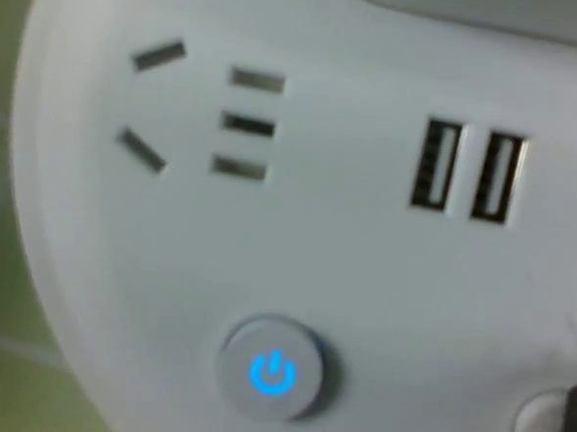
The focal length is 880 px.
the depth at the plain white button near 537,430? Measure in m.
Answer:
0.125 meters
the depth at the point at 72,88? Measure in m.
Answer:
0.125 meters
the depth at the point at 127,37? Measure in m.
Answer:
0.123 meters
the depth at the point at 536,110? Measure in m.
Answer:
0.120 meters
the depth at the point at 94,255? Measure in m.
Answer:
0.129 meters
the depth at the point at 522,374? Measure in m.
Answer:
0.125 meters
